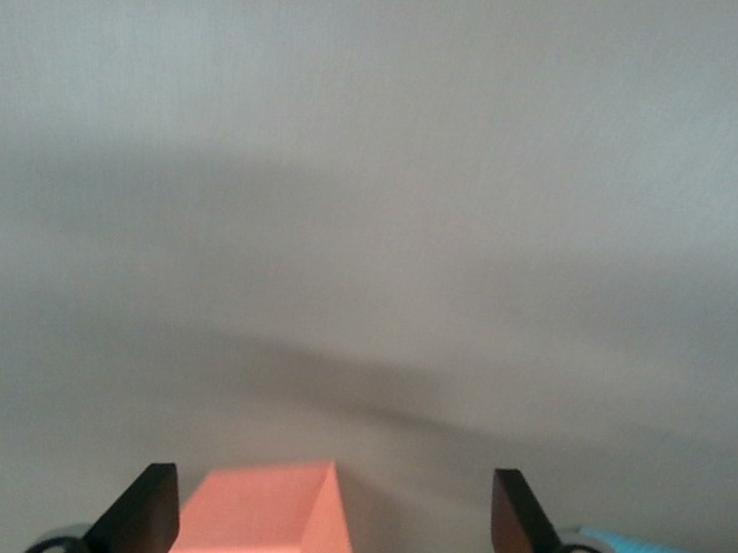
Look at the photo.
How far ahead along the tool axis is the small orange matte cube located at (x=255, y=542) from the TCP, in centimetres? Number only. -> 3.1
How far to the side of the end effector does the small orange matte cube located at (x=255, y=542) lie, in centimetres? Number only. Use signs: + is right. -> -3.2
